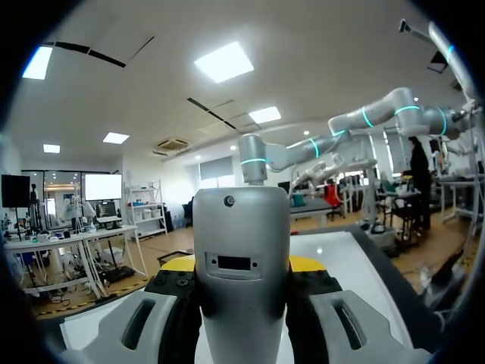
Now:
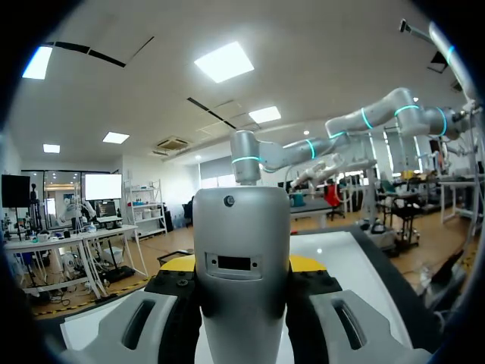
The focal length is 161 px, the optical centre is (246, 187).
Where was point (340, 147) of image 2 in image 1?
[341, 146]
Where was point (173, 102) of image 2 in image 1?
[173, 102]
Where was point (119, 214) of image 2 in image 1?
[119, 215]
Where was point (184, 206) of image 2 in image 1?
[184, 206]
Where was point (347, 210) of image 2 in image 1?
[347, 210]
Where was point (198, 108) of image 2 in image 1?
[198, 108]
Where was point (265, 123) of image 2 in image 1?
[265, 124]
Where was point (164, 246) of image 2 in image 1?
[164, 246]
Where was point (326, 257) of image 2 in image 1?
[326, 257]
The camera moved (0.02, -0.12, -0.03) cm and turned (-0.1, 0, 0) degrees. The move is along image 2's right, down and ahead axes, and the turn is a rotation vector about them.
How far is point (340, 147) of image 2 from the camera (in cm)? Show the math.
In image 1: (341, 146)
Lens distortion: too large to triangulate
Depth ~ 62.7 cm
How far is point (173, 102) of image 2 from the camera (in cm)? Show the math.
In image 1: (173, 102)
Lens distortion: too large to triangulate
Depth ~ 224.2 cm
